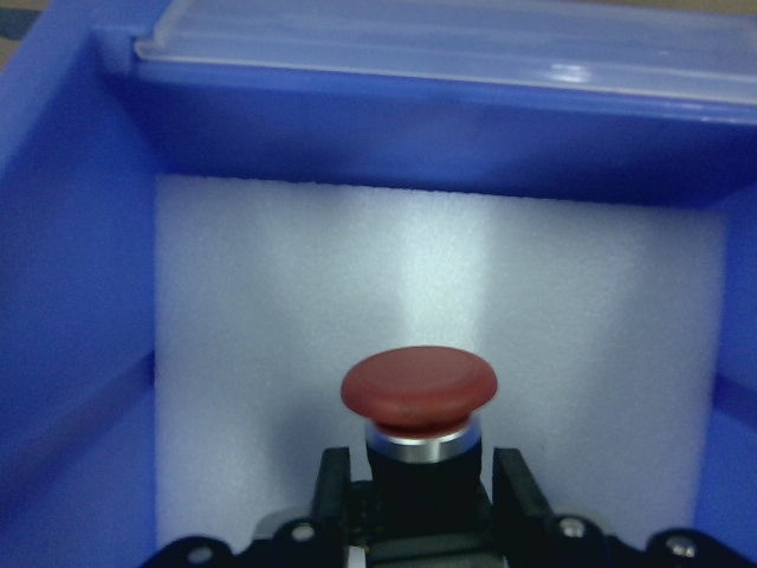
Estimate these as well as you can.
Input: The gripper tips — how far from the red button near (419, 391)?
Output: Approx. 0.038 meters
